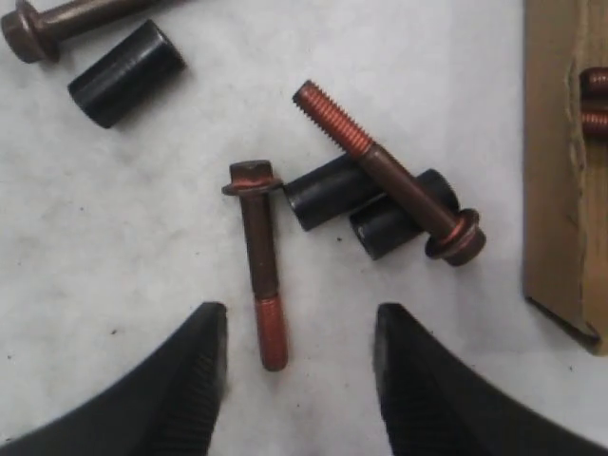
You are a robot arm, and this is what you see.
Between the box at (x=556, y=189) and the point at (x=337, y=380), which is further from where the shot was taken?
That's the point at (x=337, y=380).
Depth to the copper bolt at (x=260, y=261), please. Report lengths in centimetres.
Depth: 16.0 centimetres.
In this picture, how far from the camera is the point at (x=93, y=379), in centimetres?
Maybe 17.1 centimetres.
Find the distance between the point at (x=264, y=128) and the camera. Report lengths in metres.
Its depth is about 0.165 metres.
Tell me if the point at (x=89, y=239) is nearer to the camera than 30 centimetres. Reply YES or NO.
YES
